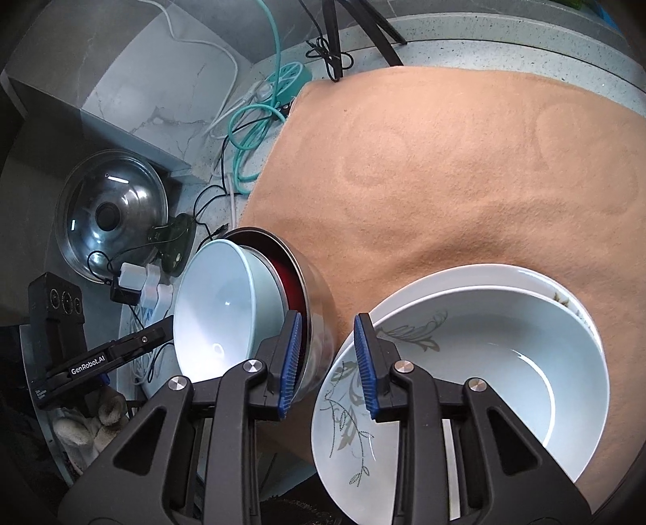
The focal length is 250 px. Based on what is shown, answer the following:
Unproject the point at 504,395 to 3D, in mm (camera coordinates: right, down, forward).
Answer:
(117, 91, 111)

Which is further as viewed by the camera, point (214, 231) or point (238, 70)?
point (238, 70)

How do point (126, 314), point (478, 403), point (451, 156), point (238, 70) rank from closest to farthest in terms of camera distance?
point (478, 403) < point (451, 156) < point (238, 70) < point (126, 314)

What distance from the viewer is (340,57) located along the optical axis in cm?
26.0

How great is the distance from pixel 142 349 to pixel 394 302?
0.198 metres

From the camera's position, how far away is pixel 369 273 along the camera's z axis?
0.192m

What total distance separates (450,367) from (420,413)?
8.7 cm

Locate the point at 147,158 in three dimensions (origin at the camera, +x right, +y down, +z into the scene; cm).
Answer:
(-40.2, -22.0, 42.6)

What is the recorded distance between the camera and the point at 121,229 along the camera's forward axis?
1.345ft

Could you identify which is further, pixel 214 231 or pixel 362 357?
pixel 214 231

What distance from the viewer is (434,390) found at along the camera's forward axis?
6.4 cm

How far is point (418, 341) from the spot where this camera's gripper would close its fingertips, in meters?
0.054

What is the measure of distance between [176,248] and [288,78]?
0.387m

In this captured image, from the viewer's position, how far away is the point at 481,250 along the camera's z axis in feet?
0.485

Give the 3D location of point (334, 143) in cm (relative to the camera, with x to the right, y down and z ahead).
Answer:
(1.1, -11.9, 24.5)

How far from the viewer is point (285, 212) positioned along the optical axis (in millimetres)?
257

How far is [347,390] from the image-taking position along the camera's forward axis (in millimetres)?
138

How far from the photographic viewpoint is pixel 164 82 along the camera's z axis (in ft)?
1.017

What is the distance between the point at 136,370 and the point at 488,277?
75.1cm

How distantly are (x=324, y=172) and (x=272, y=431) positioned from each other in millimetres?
274

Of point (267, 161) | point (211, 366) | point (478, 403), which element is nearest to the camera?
point (478, 403)

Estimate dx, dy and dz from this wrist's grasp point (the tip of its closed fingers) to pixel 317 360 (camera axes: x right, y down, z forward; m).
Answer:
(-0.005, 0.027, 0.013)

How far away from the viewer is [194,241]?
42.3 centimetres

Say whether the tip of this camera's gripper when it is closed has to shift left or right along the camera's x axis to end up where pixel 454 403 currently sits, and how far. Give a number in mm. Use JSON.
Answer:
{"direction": "right", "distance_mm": 40}

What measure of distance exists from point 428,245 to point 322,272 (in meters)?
0.093

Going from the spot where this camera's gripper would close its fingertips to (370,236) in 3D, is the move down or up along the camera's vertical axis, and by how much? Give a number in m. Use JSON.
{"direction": "up", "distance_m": 0.052}

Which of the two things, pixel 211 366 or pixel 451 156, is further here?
pixel 451 156
